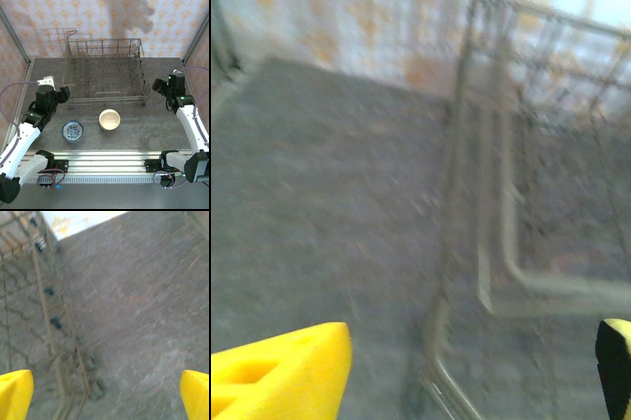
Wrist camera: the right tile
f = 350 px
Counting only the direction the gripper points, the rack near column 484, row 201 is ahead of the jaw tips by 34 cm.
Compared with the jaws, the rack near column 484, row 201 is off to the right.
